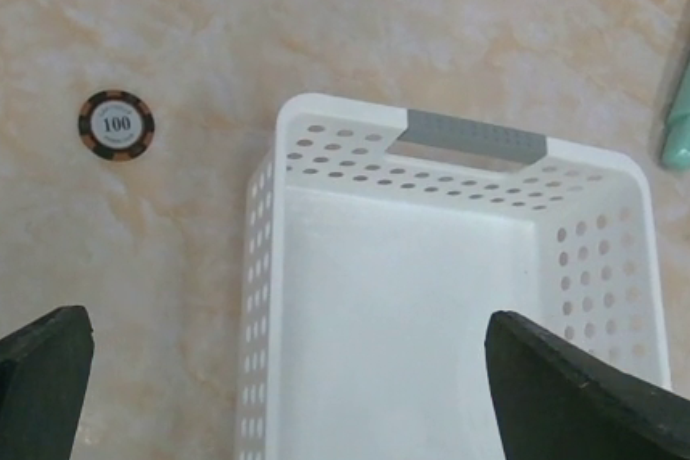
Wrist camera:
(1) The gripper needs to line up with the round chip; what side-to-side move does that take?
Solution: Left 9.0 centimeters
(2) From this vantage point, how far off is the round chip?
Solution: 36.9 centimeters
